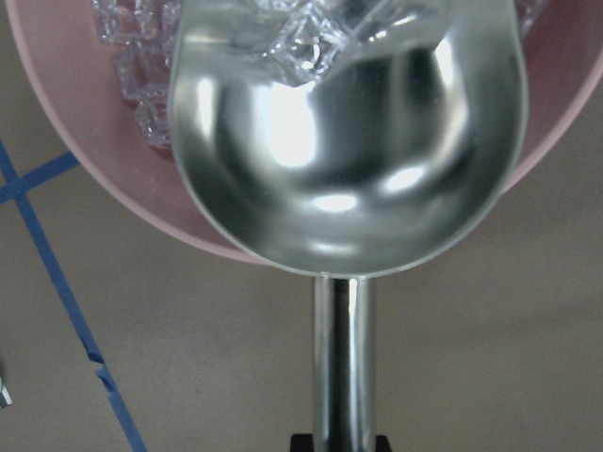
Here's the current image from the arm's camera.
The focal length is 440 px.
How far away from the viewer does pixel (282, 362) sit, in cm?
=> 26.2 cm.
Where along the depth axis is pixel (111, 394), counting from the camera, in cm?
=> 28.9 cm.
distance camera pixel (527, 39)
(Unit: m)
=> 0.161 m.
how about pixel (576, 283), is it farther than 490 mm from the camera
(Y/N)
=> N.
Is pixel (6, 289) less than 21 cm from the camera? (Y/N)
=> N.
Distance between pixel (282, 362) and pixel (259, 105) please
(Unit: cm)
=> 17.5 cm.
